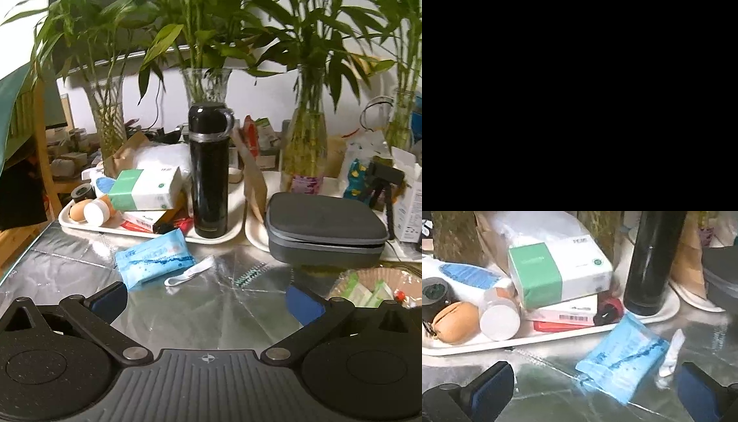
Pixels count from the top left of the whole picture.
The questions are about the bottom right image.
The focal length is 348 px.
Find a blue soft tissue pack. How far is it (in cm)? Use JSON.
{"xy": [622, 358], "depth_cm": 44.0}
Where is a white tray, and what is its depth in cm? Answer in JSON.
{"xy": [548, 337], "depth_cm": 46.1}
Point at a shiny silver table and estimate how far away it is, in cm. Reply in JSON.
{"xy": [552, 412], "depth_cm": 38.4}
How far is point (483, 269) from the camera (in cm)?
52.3
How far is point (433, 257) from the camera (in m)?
0.55
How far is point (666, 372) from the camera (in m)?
0.45
